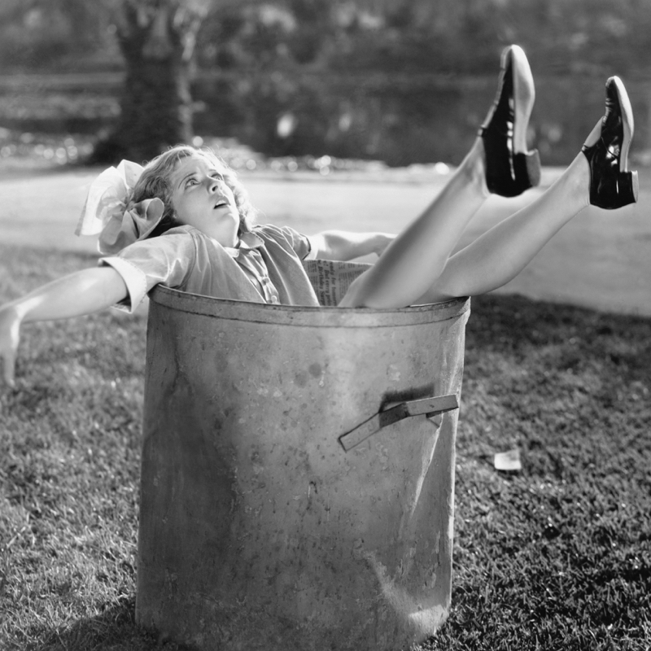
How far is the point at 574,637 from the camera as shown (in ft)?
7.55

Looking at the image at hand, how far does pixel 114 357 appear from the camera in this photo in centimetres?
429

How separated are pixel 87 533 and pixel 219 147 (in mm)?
10370

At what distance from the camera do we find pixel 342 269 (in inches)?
104

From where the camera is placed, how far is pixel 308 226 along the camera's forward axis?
282 inches

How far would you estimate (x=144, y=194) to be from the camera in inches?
94.7

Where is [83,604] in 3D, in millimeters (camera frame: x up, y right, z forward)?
(-685, -595, 2395)

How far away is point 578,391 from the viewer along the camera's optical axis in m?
3.93

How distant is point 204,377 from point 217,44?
65.9 ft

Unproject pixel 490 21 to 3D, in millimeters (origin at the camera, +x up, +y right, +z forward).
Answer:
(6716, 3641, 21516)

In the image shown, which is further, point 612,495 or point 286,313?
point 612,495

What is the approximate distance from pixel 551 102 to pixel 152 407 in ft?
53.5

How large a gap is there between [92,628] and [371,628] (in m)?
0.68

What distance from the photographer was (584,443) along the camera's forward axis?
11.3 ft

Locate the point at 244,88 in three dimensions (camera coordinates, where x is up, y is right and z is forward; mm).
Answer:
(4846, -1654, 19891)

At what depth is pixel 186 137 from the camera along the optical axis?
10469 millimetres

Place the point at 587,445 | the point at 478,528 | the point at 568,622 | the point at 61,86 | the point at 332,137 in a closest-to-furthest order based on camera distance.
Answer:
the point at 568,622 → the point at 478,528 → the point at 587,445 → the point at 332,137 → the point at 61,86

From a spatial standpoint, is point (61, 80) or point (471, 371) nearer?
point (471, 371)

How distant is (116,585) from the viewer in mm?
2490

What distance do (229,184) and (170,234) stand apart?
0.37 metres

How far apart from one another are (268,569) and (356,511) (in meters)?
0.22

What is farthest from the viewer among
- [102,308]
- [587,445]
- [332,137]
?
[332,137]

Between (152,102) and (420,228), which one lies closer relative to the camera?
(420,228)
